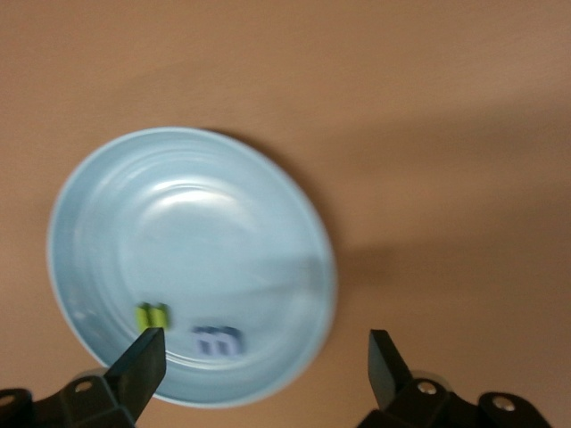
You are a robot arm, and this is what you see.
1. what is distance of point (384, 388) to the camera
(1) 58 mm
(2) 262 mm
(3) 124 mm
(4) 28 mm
(3)
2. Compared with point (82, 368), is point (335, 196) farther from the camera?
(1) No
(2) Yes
(1)
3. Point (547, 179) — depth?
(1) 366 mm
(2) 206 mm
(2)
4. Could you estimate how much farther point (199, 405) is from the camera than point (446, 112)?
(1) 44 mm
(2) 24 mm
(1)
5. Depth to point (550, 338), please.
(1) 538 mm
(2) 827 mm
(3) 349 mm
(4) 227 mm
(4)
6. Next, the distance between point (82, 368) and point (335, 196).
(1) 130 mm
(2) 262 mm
(2)
